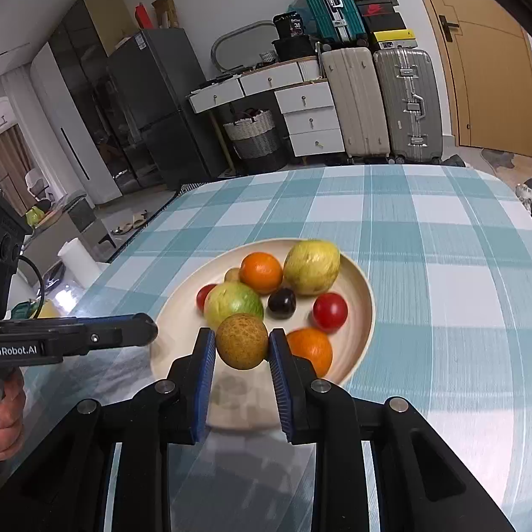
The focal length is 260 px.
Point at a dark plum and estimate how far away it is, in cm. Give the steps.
Pixel: (282, 304)
Edge pixels: (281, 288), (281, 319)
Apparent size = 319 - 288 = 31 px
Real size ~ 2.9 cm
Depth = focal length * real size / apparent size = 260 * 2.9 / 31 = 24.3 cm
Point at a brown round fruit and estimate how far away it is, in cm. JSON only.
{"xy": [242, 341], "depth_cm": 12.2}
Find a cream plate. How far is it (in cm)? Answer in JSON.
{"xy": [360, 286], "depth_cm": 21.5}
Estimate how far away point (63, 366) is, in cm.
30.5
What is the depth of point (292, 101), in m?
1.459
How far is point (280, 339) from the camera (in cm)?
11.2
